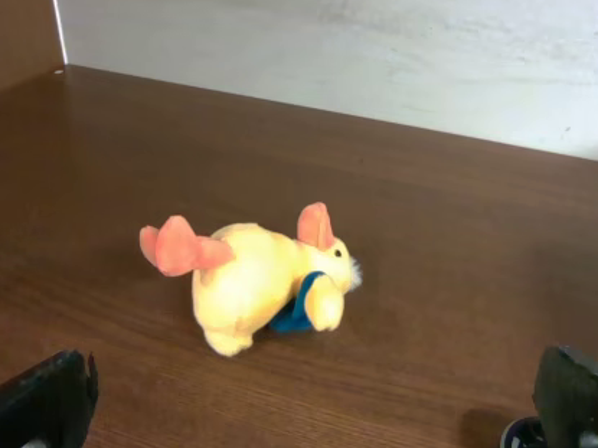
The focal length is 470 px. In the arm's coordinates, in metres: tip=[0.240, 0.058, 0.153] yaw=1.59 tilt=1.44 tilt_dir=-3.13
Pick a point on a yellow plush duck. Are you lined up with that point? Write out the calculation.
Yellow plush duck: at (252, 285)
Where the gripper would land if it went straight down: below the picture
Error right in the picture ≈ -0.028 m
Error up in the picture ≈ 0.140 m
Picture right, in the arm's axes = (cos(yaw), sin(yaw)) = (cos(1.59), sin(1.59)) = (-0.019, 1.000)
Picture up, in the arm's axes = (-sin(yaw), cos(yaw)) = (-1.000, -0.019)
Move = error right · picture right + error up · picture up = -0.028 · (-0.019, 1.000) + 0.140 · (-1.000, -0.019) = (-0.139, -0.031) m
Target = tip + move = (0.240, 0.058) + (-0.139, -0.031) = (0.101, 0.027) m
Distance to move = √((-0.139)² + (-0.031)²) = 0.142 m
Lined up (within 0.02 m)? 0.142 ≥ 0.02, so no
